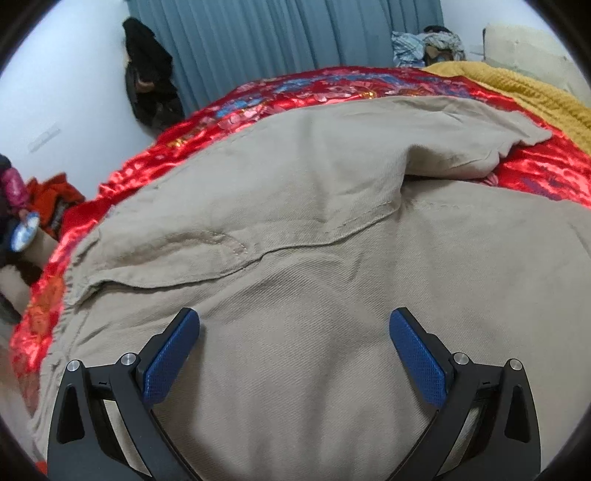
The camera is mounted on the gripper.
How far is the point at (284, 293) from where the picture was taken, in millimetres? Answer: ~99 millimetres
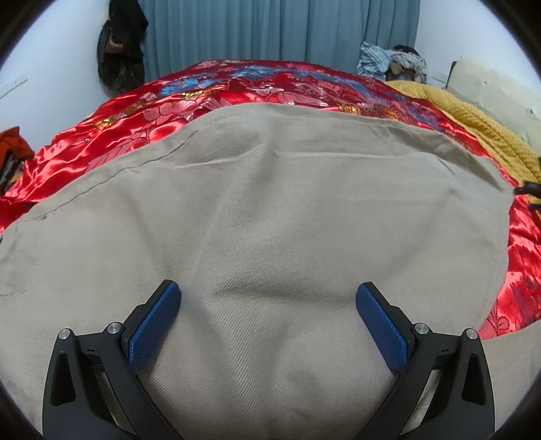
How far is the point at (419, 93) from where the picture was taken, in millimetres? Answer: ~809 millimetres
